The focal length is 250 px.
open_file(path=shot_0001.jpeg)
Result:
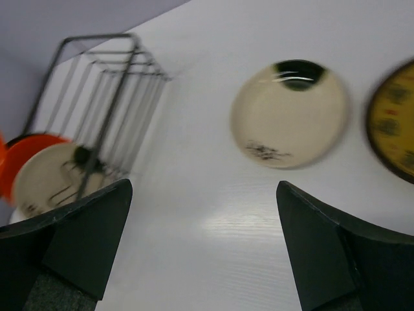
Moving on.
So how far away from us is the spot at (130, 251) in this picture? 16.5 in
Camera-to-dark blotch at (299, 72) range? 13.5 in
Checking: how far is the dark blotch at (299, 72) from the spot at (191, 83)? 7.5 in
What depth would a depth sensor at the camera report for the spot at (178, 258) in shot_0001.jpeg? 14.6 in
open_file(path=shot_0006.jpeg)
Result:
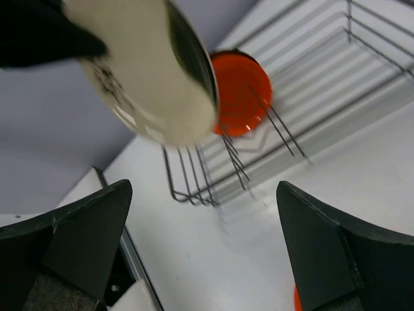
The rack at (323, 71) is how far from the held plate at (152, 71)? 14.8 in
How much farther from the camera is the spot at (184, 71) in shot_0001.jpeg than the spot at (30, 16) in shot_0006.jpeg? 10.9 in
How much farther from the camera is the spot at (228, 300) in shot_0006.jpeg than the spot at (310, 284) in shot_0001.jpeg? 10.6 in
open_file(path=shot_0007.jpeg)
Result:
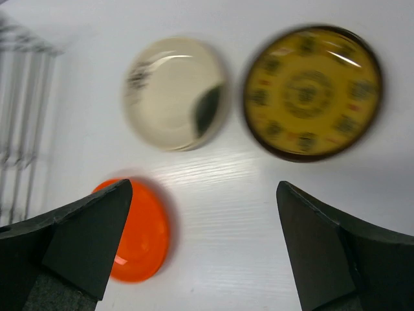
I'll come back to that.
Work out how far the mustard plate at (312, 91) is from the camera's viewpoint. 11.3 in
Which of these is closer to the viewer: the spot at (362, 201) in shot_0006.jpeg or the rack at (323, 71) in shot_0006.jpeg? the spot at (362, 201) in shot_0006.jpeg
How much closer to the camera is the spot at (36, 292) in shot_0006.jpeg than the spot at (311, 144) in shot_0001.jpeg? 9.5 in
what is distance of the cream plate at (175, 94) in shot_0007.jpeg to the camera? 14.0 in
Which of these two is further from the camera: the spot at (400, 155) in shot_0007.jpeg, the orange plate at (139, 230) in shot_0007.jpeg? the orange plate at (139, 230) in shot_0007.jpeg
